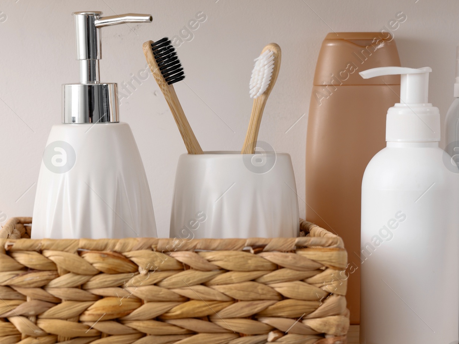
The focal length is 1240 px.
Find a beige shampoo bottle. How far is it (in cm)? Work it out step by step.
Position in the image: (348, 137)
Opposite edges: (350, 320), (356, 35)
Span in pixels = sqrt((356 - 350)^2 + (320 - 35)^2) = 285 px
Physical span: about 20.1 cm
Distance from the camera = focal length * physical span / span in pixels = 1240 * 20.1 / 285 = 87.5 cm
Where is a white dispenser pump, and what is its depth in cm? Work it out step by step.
Position in the image: (92, 155)
Opposite edges: (90, 237), (95, 12)
Span in pixels = sqrt((95 - 90)^2 + (237 - 12)^2) = 225 px
Physical span: about 14.2 cm
Distance from the camera = focal length * physical span / span in pixels = 1240 * 14.2 / 225 = 78.3 cm
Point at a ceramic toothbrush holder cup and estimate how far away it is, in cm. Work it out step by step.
Position in the image: (235, 196)
Opposite edges: (173, 198), (296, 194)
Span in pixels = sqrt((296 - 173)^2 + (198 - 194)^2) = 123 px
Physical span: about 7.8 cm
Distance from the camera = focal length * physical span / span in pixels = 1240 * 7.8 / 123 = 78.6 cm
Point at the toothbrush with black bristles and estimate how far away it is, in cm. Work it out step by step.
Position in the image: (165, 82)
Opposite edges: (150, 39), (194, 153)
Span in pixels = sqrt((194 - 150)^2 + (153 - 39)^2) = 122 px
Physical span: about 8.0 cm
Distance from the camera = focal length * physical span / span in pixels = 1240 * 8.0 / 122 = 81.3 cm
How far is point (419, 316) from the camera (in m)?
0.783
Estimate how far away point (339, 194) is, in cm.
87.4
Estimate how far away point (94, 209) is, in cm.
77.6
